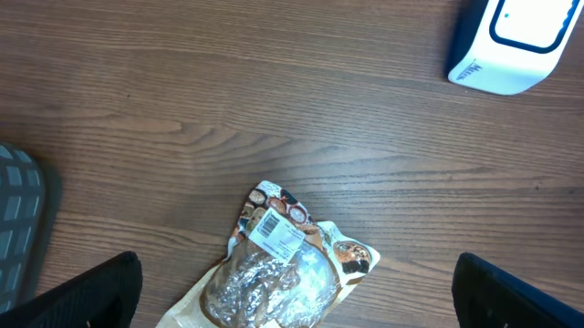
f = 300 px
Operator: the depth at the surface at (378, 208) in inches?
Robot: 13.7
Operator: What's the depth of the surface at (46, 278) in this frame in inches?
Robot: 13.2
Operator: If I'm looking through this camera, how far away is the surface at (53, 139) in inches?
Robot: 13.8
Operator: What depth would a depth sensor at the camera report for the surface at (178, 41) in inches?
Robot: 14.3
